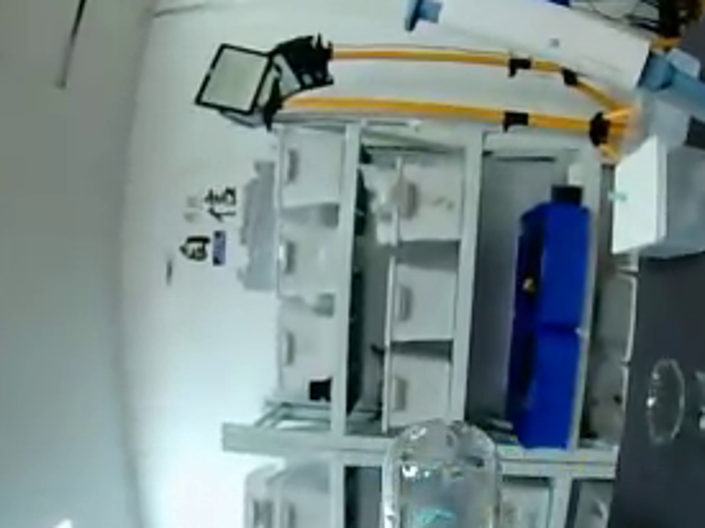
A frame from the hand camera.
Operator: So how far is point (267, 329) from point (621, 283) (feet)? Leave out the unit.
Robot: 5.1
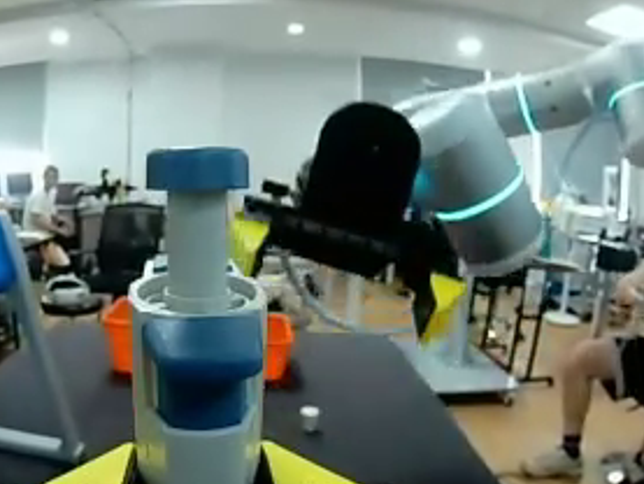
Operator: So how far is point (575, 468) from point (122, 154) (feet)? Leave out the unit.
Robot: 17.1
